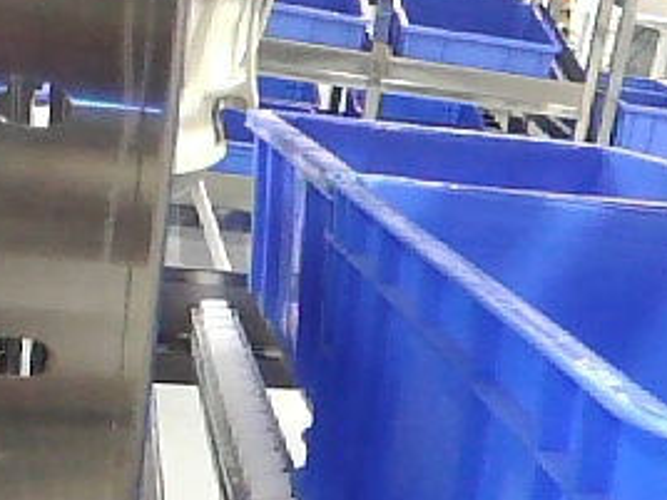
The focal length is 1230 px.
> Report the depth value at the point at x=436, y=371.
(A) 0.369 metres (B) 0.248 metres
(A)
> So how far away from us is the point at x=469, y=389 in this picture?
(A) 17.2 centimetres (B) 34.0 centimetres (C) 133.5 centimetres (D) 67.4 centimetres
(B)
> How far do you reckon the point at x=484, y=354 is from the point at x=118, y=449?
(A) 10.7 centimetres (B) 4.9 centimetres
(A)
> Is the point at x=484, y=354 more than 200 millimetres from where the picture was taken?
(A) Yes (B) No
(A)
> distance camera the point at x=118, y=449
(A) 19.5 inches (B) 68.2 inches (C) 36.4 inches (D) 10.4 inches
(D)
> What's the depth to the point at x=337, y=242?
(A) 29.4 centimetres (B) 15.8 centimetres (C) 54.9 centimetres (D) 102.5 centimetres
(C)
